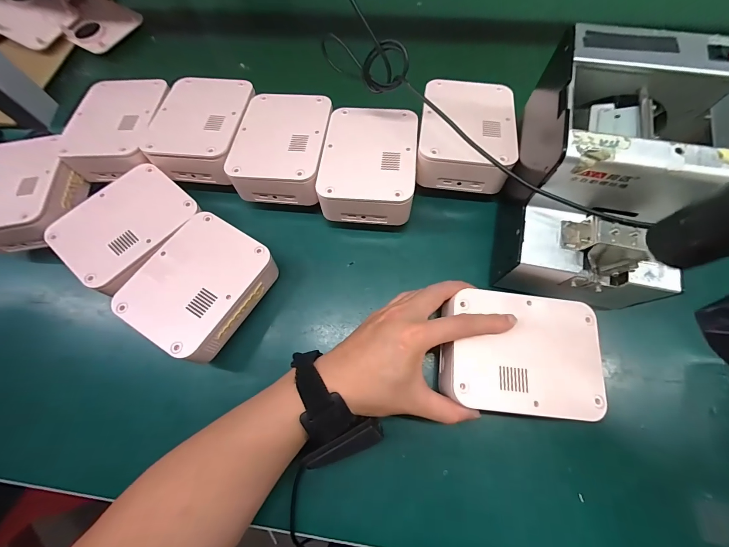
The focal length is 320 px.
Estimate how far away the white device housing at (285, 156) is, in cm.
36.3
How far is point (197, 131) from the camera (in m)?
0.353
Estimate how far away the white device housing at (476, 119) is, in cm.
35.5
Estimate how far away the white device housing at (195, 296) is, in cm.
32.7
